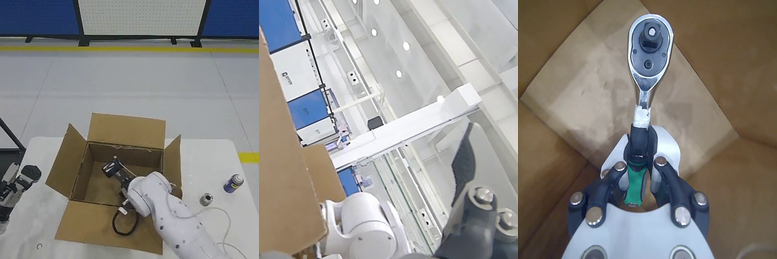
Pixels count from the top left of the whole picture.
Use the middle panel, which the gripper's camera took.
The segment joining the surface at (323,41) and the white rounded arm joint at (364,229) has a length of 9.02 m.
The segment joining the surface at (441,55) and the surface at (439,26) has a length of 0.86 m.
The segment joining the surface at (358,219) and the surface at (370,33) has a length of 9.77 m.
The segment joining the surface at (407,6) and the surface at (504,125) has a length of 4.62 m.
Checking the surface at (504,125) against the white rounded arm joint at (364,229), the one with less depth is the white rounded arm joint at (364,229).
